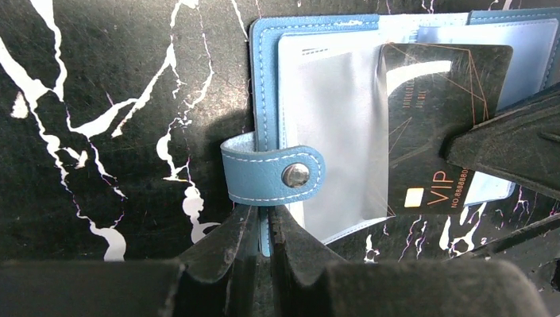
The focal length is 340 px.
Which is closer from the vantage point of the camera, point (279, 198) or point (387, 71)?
point (279, 198)

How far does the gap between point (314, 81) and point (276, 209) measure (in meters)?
0.052

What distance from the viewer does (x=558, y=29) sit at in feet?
0.531

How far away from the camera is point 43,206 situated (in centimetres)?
11.2

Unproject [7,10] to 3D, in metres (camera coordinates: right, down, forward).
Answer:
(-0.075, -0.041, 0.091)

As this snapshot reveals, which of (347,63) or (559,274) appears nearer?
(347,63)

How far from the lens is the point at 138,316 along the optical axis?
31 millimetres

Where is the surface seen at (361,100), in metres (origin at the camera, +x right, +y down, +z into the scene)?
(0.035, -0.025, 0.148)

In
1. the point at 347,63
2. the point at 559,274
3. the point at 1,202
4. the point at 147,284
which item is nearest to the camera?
the point at 147,284

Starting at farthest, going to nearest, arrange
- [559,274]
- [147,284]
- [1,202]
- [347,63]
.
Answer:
1. [559,274]
2. [347,63]
3. [1,202]
4. [147,284]

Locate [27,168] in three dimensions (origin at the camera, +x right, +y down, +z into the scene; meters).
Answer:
(-0.081, 0.003, 0.106)

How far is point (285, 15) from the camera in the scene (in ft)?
0.421

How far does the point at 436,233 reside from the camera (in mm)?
223

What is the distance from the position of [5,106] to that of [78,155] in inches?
0.96

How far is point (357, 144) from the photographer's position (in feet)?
0.506

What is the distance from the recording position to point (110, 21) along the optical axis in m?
0.103

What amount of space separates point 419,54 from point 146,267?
0.463 feet

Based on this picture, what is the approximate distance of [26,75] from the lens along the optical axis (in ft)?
0.321

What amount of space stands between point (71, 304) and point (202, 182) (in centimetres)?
10.6

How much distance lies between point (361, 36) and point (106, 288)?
0.438 ft

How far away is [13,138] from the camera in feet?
0.333

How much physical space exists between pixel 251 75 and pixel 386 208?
3.80 inches

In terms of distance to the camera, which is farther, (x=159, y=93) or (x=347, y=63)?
(x=347, y=63)
